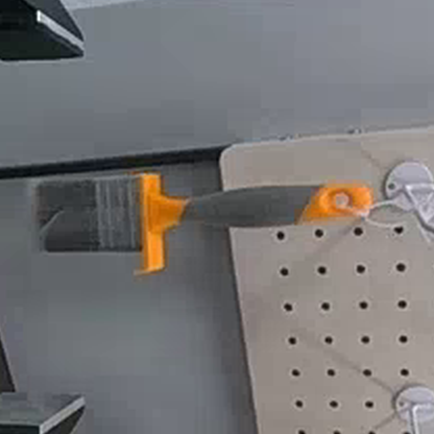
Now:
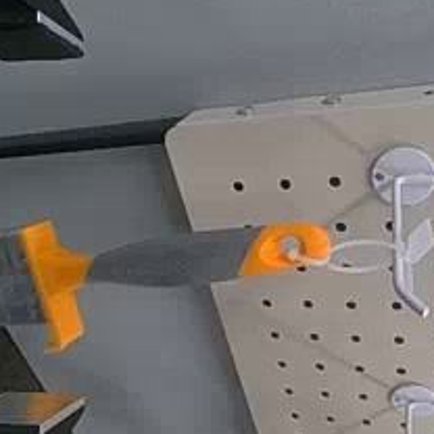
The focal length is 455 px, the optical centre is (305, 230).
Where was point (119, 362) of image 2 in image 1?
[123, 393]
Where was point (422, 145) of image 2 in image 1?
[424, 161]
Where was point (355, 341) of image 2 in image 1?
[365, 342]
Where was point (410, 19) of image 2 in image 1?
[411, 77]
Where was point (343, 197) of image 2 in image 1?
hidden
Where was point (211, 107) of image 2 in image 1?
[256, 138]
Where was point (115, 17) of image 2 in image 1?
[190, 68]
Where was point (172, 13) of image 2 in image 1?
[236, 67]
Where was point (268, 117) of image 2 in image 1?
[307, 140]
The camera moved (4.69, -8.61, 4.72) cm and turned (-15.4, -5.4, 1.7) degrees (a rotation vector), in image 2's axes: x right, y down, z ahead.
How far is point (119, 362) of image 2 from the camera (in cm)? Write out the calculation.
Same point in image 1: (123, 393)
Lens distortion: small
Corrected for the turn = (123, 393) rotated by (15.4, 5.4, -1.7) degrees = (183, 266)
Shift in y = 266 − 362 = -96 px
Pixels from centre = 266 − 230 = 36 px
Depth = (focal length × move down − pixels from centre × move ahead) ÷ shift = (455 × (-8.61) − 36 × 4.72) ÷ (-96) = (-3917.55 − 169.92) ÷ (-96) = -4087.47 ÷ (-96) = 42.6 cm
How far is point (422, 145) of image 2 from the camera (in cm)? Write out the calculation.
Same point in image 1: (424, 161)
Lens distortion: small
Corrected for the turn = (424, 161) rotated by (15.4, 5.4, -1.7) degrees = (479, 18)
Shift in y = 18 − 145 = -127 px
Pixels from centre = 18 − 230 = -212 px
Depth = (focal length × move down − pixels from centre × move ahead) ÷ shift = (455 × (-8.61) − (-212) × 4.72) ÷ (-127) = (-3917.55 − (-1000.64)) ÷ (-127) = -2916.91 ÷ (-127) = 23.0 cm
